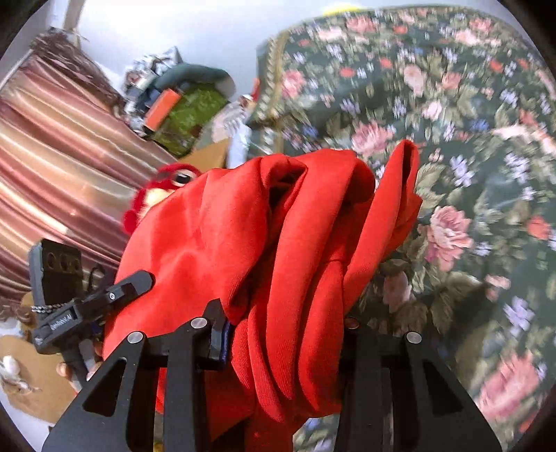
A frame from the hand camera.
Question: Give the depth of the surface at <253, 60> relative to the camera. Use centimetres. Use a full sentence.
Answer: The camera is separated from the surface at <253, 60> by 99.7 cm.

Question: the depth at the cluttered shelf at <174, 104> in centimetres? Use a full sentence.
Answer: Measured from the camera, the cluttered shelf at <174, 104> is 98.9 cm away.

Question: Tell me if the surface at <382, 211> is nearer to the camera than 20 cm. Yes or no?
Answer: Yes

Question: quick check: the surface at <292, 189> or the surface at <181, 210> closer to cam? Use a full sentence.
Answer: When the surface at <292, 189> and the surface at <181, 210> are compared by distance to the camera, the closer is the surface at <292, 189>.

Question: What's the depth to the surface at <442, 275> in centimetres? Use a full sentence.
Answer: The surface at <442, 275> has a depth from the camera of 11.0 cm.

